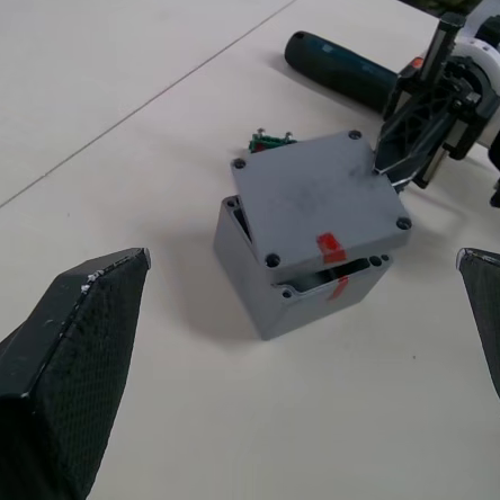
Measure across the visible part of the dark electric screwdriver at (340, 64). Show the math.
Actual span ≈ 3.7 cm
Endpoints: (330, 87), (348, 50)
Span in pixels = √((348 − 330)² + (87 − 50)²) = 41 px
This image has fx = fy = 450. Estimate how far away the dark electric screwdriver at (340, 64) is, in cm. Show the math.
Depth = focal length × actual span / span in pixels = 450 × 3.7 / 41 = 40.6 cm
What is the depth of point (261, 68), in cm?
43.0
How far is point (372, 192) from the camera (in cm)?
23.3
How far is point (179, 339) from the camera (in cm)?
23.4
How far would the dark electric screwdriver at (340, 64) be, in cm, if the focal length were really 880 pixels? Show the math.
Depth = focal length × actual span / span in pixels = 880 × 3.7 / 41 = 79.4 cm
